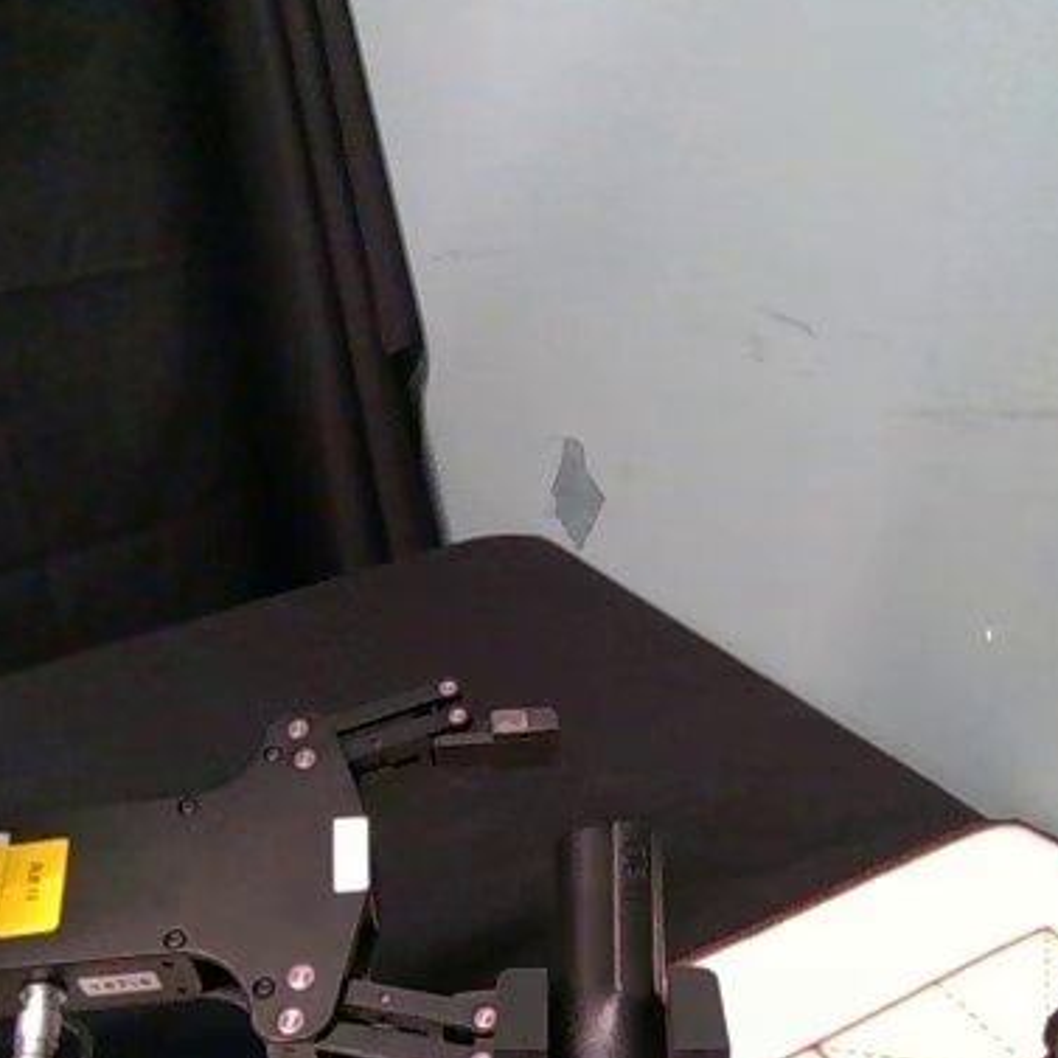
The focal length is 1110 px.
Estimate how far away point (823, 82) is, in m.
0.422
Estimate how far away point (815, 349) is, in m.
0.471
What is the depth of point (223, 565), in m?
0.932
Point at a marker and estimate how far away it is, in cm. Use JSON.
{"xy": [615, 1028], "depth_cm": 15.6}
